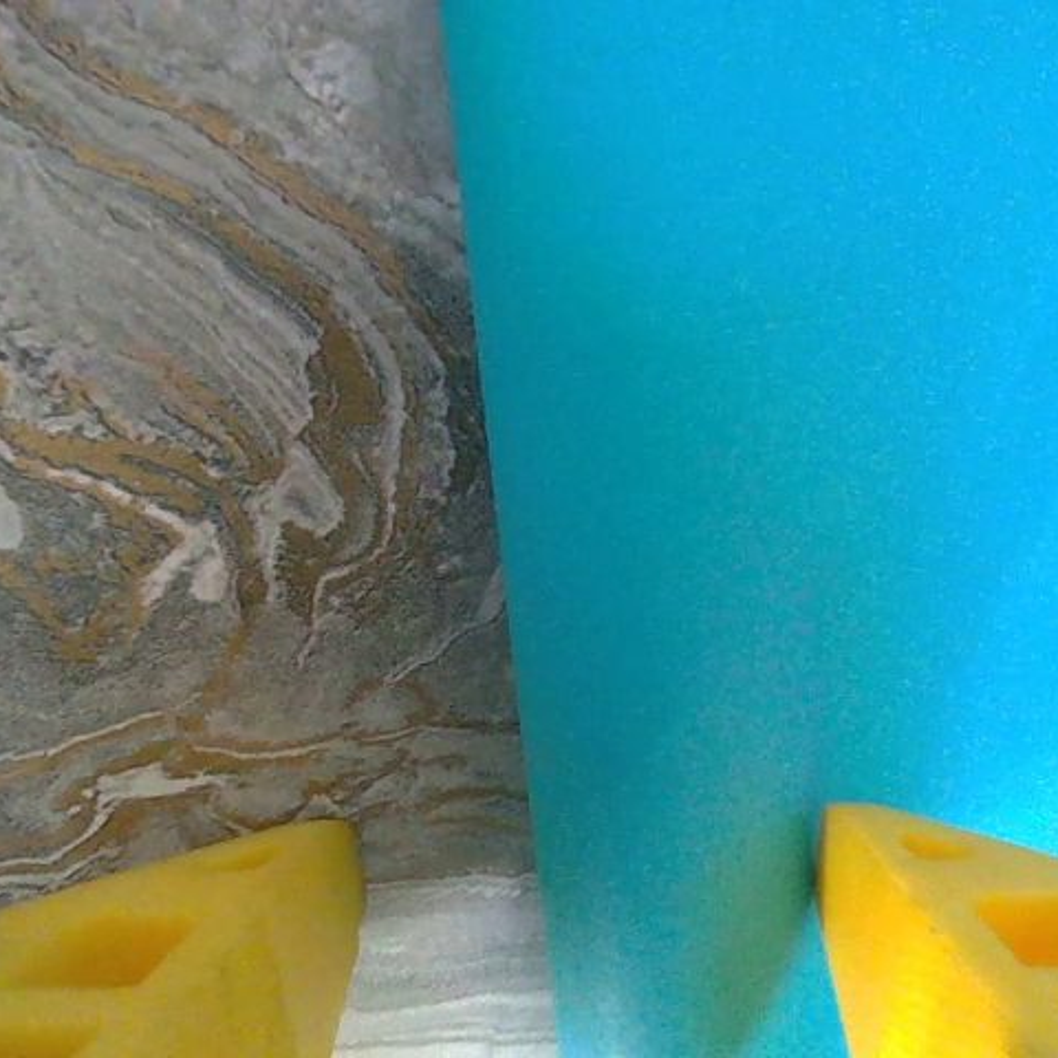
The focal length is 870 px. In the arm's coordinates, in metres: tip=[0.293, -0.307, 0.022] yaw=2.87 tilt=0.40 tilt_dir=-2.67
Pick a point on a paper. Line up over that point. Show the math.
Paper: pixel (821, 441)
Spot straight below the gripper: (566, 833)
Gap right in the image ≈ 0.028 m
Gap up in the image ≈ 0.043 m
Image right, in the arm's axes = (cos(yaw), sin(yaw)) = (cos(2.87), sin(2.87)) = (-0.963, 0.268)
Image up, in the arm's axes = (-sin(yaw), cos(yaw)) = (-0.268, -0.963)
Move = gap right · image right + gap up · image up = 0.028 · (-0.963, 0.268) + 0.043 · (-0.268, -0.963) = (-0.038, -0.034) m
Goal = tip + move = (0.293, -0.307) + (-0.038, -0.034) = (0.255, -0.341) m
Length of the move = √((-0.038)² + (-0.034)²) = 0.051 m
Lined up before the move (within 0.02 m)? 0.051 ≥ 0.02, so no
